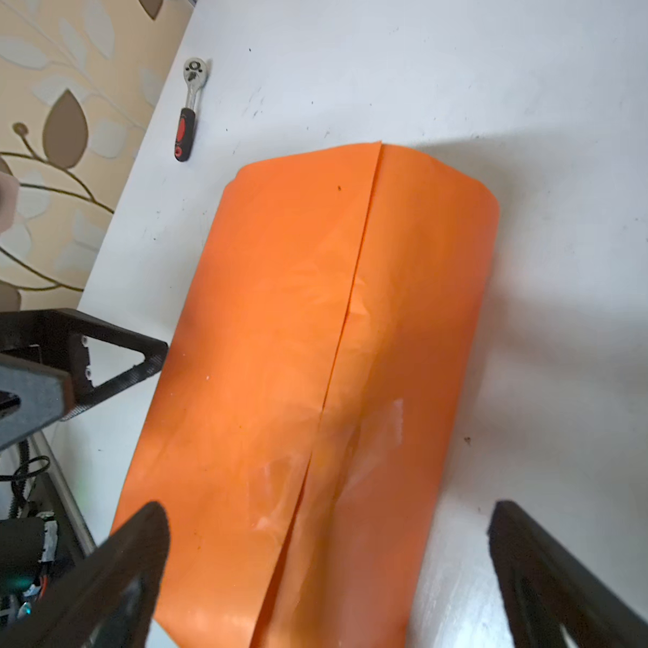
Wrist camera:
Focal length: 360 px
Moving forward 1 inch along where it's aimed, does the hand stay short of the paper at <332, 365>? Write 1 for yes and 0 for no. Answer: 1
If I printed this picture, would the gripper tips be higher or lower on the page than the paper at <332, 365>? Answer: lower
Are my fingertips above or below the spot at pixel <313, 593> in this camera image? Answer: above
